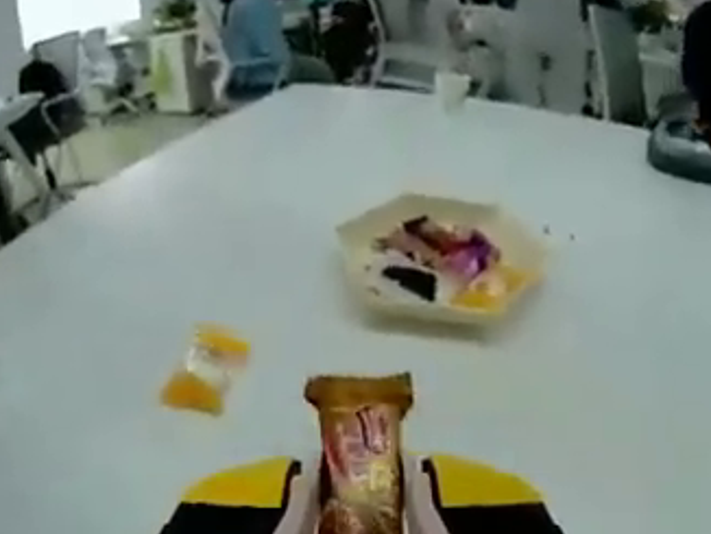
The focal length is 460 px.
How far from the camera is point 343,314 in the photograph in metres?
0.415

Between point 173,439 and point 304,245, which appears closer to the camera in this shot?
point 173,439

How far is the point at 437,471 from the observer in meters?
0.101

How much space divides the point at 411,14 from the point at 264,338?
2097mm

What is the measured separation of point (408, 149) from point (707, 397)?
58.4 cm

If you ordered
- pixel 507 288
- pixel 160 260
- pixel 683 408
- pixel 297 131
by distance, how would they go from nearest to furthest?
pixel 683 408, pixel 507 288, pixel 160 260, pixel 297 131

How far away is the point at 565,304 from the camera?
411 mm

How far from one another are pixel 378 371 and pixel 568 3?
2.253 m

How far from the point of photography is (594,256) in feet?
1.561

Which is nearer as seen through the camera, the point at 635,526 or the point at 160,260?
the point at 635,526

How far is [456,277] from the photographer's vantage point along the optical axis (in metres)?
0.426

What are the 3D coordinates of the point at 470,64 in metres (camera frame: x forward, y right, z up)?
(2.120, 0.579, 1.023)

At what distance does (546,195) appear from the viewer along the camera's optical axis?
23.67 inches

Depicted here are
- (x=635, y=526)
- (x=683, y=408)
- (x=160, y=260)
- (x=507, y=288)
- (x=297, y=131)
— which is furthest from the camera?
(x=297, y=131)

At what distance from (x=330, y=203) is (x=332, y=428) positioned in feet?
1.580

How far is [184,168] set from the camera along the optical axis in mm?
716

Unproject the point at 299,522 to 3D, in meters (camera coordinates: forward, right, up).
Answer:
(0.080, -0.011, -0.050)

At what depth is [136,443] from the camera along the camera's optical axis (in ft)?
0.975

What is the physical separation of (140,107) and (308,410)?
4.371 m

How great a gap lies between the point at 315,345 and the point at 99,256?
317mm

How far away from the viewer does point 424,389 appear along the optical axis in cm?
34.0

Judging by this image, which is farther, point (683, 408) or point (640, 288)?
point (640, 288)

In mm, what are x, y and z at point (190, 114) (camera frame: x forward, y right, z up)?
(3636, -1426, 1302)
